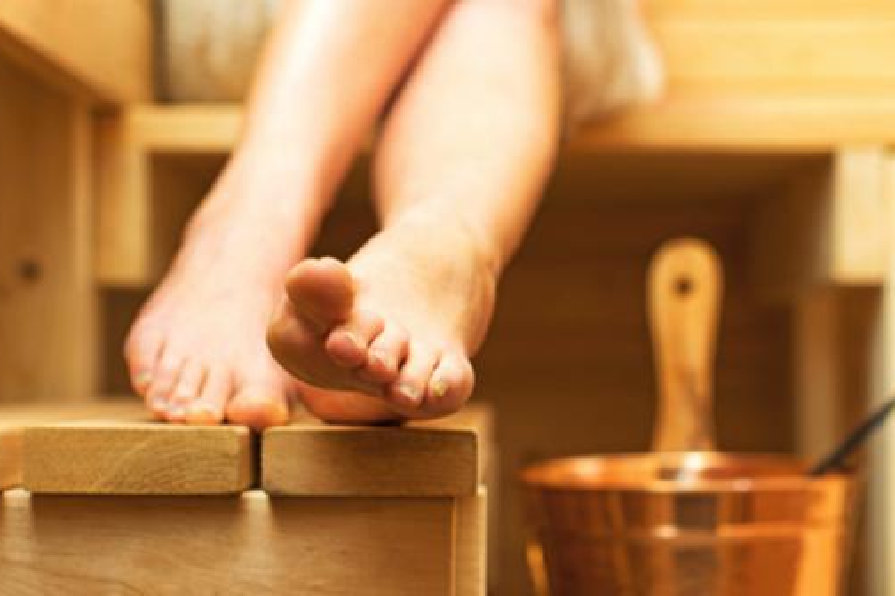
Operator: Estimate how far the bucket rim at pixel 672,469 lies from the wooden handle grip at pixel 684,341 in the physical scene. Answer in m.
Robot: 0.11 metres
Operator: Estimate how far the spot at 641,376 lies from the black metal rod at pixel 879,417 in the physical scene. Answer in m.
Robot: 0.81 metres
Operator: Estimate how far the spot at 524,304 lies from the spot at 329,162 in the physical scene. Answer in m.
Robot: 0.85 metres
